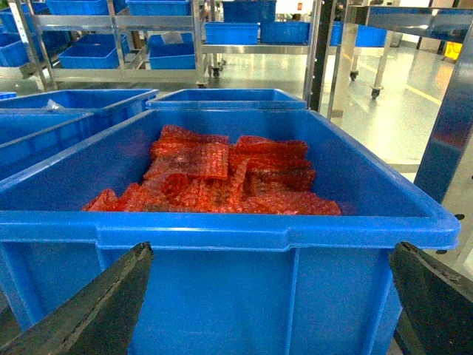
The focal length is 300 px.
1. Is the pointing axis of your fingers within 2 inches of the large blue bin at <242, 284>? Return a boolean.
false
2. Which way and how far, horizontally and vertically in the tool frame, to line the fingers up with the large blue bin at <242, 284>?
The gripper should go 10 millimetres to the left and 100 millimetres down.
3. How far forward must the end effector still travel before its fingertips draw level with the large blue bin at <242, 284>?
Something like 72 millimetres.
